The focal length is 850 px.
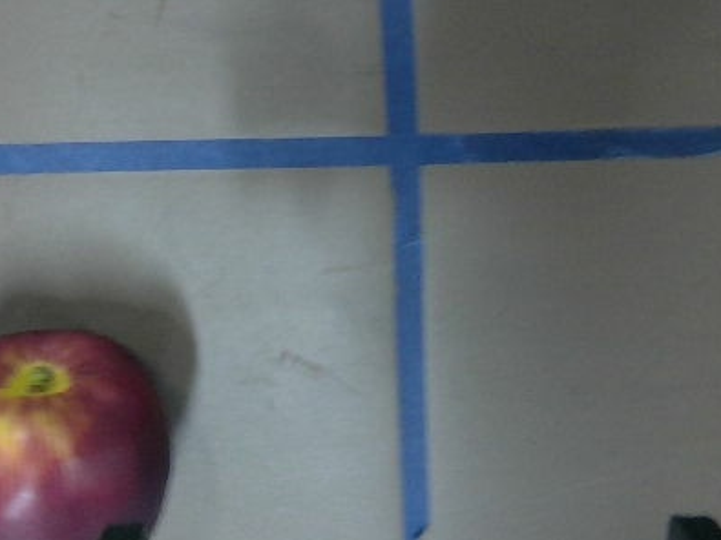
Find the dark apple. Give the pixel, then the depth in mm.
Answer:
(41, 467), 239 mm

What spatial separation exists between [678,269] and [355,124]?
0.113 meters

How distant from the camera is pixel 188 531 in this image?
0.997 feet

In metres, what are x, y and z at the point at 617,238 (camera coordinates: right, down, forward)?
(0.081, -0.010, 0.268)

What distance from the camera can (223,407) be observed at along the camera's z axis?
0.286m

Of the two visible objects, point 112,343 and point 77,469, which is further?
point 112,343

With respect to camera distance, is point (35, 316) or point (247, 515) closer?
point (35, 316)

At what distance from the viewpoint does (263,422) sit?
0.948 feet

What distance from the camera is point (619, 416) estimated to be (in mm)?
291

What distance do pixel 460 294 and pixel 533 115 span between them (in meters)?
0.061

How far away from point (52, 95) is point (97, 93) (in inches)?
0.54

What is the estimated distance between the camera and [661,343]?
11.08 inches

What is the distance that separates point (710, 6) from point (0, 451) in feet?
0.782

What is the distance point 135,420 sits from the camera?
254 millimetres

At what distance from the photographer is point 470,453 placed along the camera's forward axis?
0.967 ft

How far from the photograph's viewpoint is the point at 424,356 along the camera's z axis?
0.281 m

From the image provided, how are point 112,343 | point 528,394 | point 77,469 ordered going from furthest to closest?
point 528,394
point 112,343
point 77,469

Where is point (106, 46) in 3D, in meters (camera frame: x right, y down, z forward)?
(-0.074, -0.065, 0.242)
